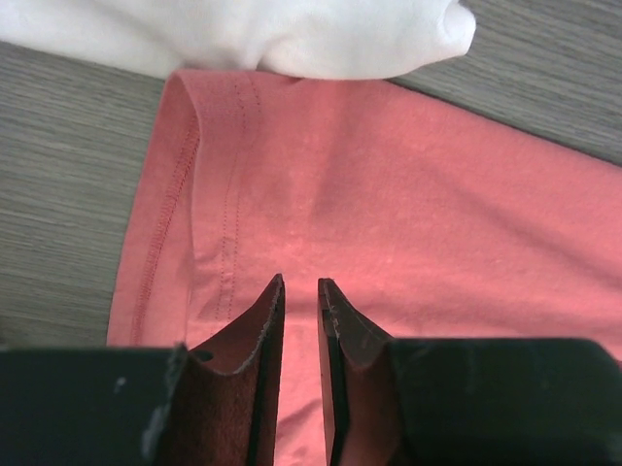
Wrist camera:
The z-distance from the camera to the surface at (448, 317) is 223 mm.
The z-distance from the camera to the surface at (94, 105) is 157 mm.
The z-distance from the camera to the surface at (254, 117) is 146 mm.
